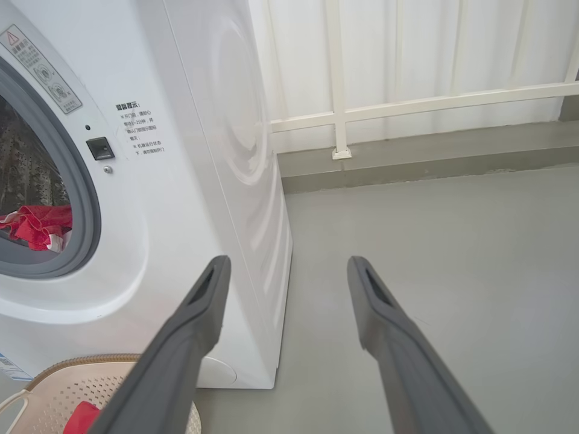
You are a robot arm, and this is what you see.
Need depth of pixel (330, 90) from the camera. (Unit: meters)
1.061m

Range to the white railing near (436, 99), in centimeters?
103.0cm

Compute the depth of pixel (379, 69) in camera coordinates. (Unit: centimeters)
103.5cm

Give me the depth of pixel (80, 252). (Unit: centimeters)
38.2cm

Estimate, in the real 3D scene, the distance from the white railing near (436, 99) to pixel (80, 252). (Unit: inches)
44.1in

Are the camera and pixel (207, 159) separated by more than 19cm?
yes

